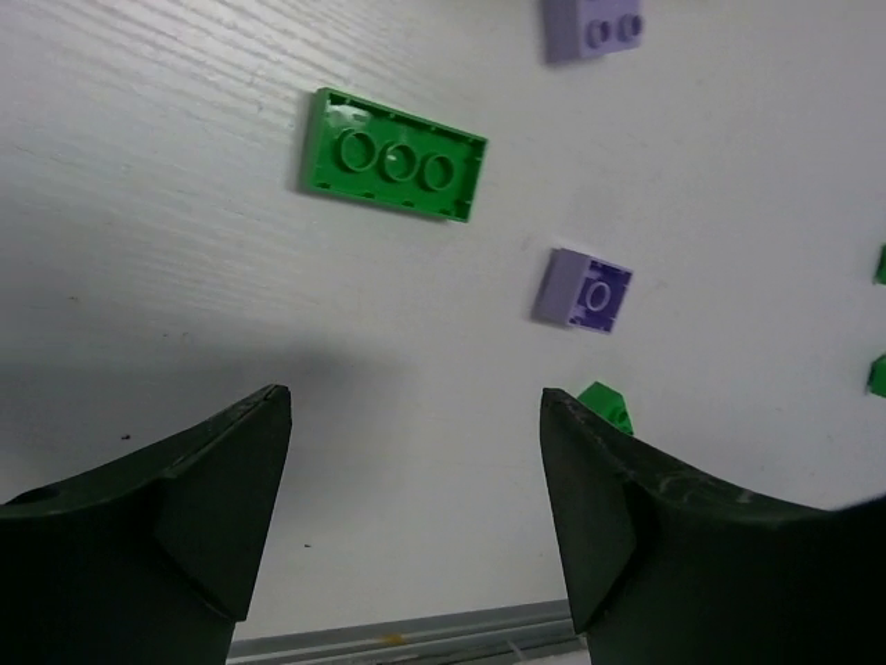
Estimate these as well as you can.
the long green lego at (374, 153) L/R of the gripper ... left
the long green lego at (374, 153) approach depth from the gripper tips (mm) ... 81
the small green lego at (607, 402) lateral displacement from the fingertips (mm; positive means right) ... +96
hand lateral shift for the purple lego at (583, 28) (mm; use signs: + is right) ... +59
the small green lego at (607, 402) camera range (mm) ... 283
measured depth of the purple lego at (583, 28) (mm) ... 197
